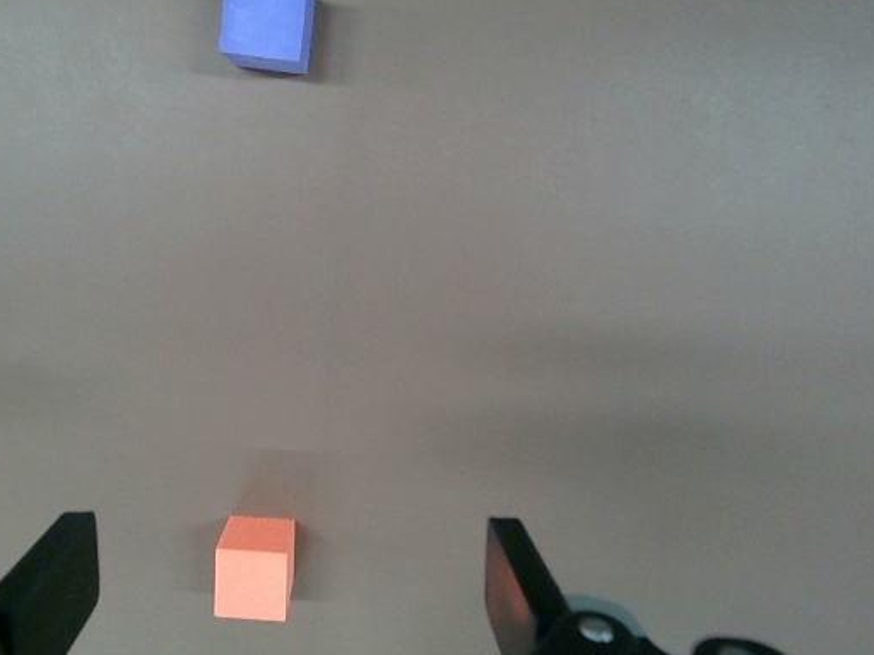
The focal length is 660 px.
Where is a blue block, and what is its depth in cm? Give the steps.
Pixel: (265, 29)
Endpoints: (223, 15), (311, 25)
Span in pixels = sqrt((311 - 223)^2 + (25 - 15)^2) = 89 px
Real span ≈ 6.4 cm
Distance = focal length * real span / span in pixels = 660 * 6.4 / 89 = 47.5 cm
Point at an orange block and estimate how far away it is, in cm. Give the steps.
Pixel: (255, 551)
Endpoints: (215, 566), (294, 570)
Span in pixels = sqrt((294 - 215)^2 + (570 - 566)^2) = 79 px
Real span ≈ 6.6 cm
Distance = focal length * real span / span in pixels = 660 * 6.6 / 79 = 55.1 cm
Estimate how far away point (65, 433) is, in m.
0.593
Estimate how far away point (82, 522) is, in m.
0.142
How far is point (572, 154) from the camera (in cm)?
53.6
